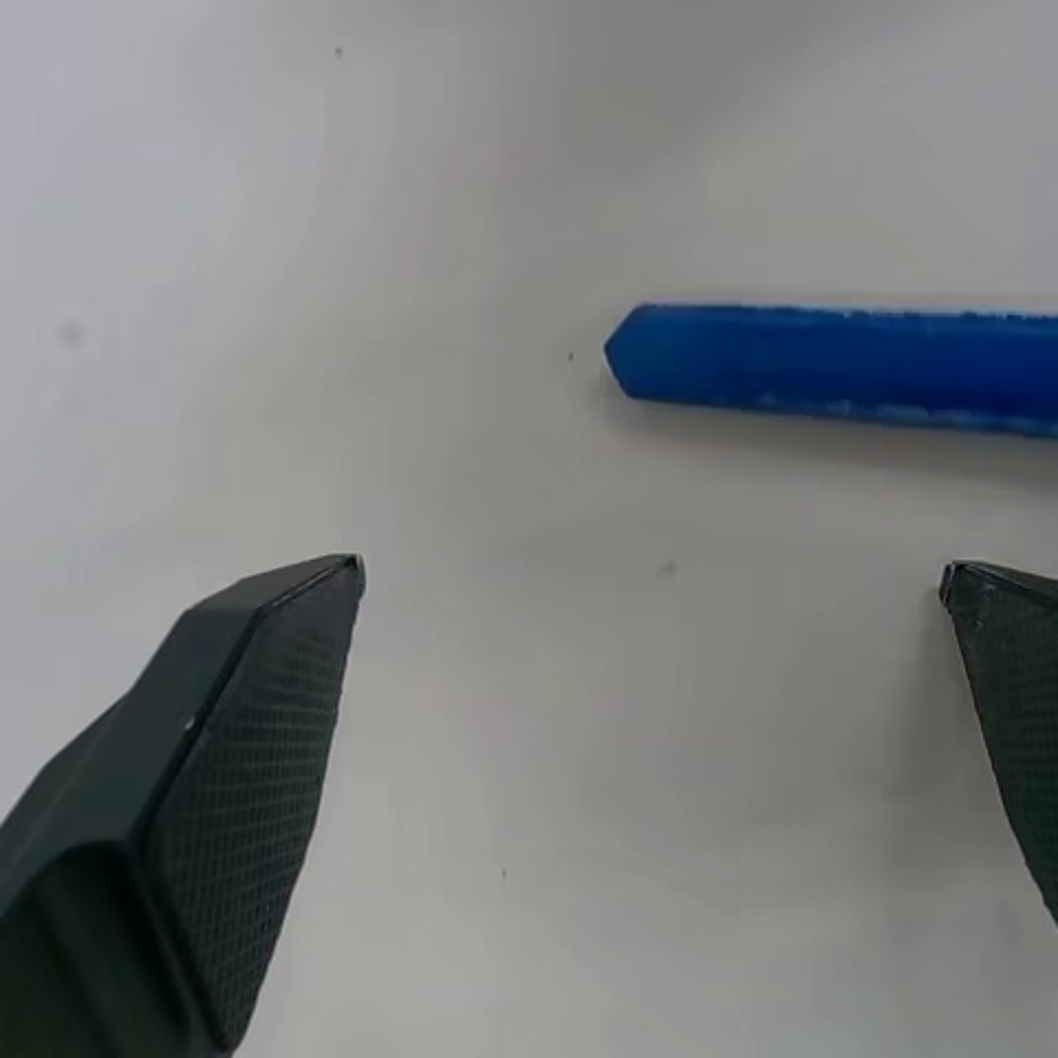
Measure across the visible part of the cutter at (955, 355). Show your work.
Real span ≈ 1.3 cm
Edge pixels: (953, 426), (957, 313)
Span in pixels = √((957 - 953)² + (426 - 313)²) = 113 px
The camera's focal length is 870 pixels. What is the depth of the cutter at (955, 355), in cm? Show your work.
Depth = focal length × real span / span in pixels = 870 × 1.3 / 113 = 10.0 cm
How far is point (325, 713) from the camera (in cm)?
8.9
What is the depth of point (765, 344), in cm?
10.9
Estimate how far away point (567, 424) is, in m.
0.122
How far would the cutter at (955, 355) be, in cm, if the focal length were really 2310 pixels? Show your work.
Depth = focal length × real span / span in pixels = 2310 × 1.3 / 113 = 26.6 cm
